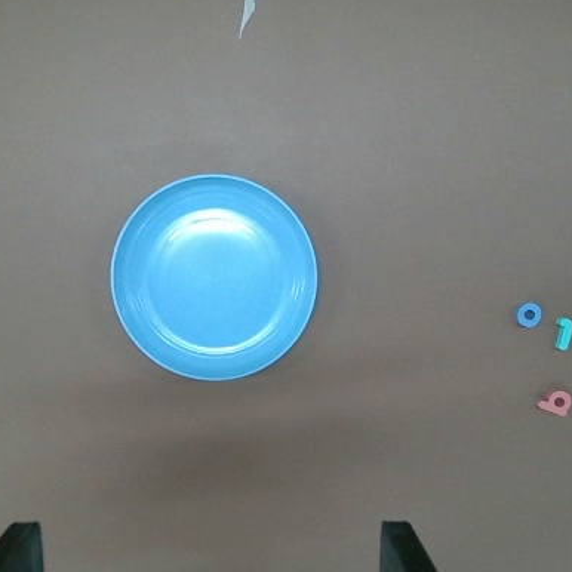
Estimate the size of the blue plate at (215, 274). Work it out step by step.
Physical size ≈ 19.8 cm
Opposite edges: (110, 277), (317, 277)
Size in pixels = 317 − 110 = 207 px
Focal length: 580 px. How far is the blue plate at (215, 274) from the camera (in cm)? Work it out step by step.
Depth = focal length × physical size / size in pixels = 580 × 19.8 / 207 = 55.5 cm
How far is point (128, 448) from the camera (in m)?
0.593
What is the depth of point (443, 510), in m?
0.610
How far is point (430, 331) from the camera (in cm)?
58.5
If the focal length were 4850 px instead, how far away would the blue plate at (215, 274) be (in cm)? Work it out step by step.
Depth = focal length × physical size / size in pixels = 4850 × 19.8 / 207 = 463.9 cm
